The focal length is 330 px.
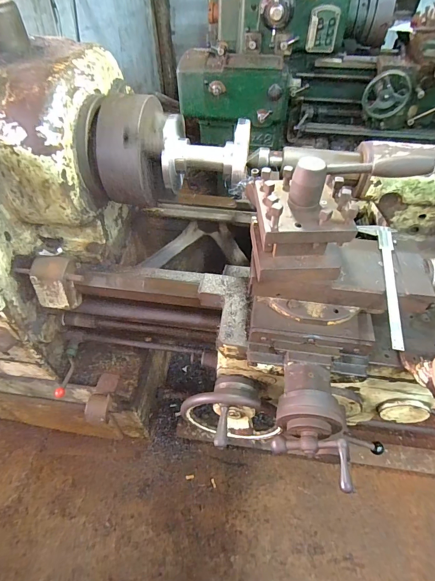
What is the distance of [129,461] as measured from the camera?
133.1 cm

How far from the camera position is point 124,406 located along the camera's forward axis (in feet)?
3.442

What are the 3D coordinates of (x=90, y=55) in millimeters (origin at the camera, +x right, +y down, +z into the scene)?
(-266, -490, 683)

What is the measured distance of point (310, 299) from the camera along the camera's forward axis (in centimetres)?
59.9

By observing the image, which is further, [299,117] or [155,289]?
[299,117]

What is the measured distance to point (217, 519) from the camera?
1.214 metres

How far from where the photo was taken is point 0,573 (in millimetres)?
1127

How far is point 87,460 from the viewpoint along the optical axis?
4.365 feet

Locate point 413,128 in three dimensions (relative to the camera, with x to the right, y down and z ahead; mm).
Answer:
(1161, -959, 1940)

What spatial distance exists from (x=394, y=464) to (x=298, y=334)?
959 millimetres

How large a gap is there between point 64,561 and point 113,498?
233 millimetres

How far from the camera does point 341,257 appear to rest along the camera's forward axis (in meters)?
0.597

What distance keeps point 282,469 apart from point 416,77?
2.024 m

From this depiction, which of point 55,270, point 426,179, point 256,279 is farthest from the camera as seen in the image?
point 55,270

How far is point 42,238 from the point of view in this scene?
0.833m

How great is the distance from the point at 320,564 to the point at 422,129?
7.272 ft

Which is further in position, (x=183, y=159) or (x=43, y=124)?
(x=183, y=159)

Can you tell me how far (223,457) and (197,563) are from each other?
34.4cm

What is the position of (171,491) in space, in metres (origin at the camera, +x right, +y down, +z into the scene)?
(-0.180, 0.786, 1.278)

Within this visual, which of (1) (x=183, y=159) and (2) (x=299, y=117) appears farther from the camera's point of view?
(2) (x=299, y=117)

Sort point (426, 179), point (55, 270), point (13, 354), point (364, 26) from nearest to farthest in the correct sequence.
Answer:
point (426, 179) < point (55, 270) < point (13, 354) < point (364, 26)

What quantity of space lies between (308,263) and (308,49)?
1.701 m

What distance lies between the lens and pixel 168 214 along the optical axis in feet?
3.277
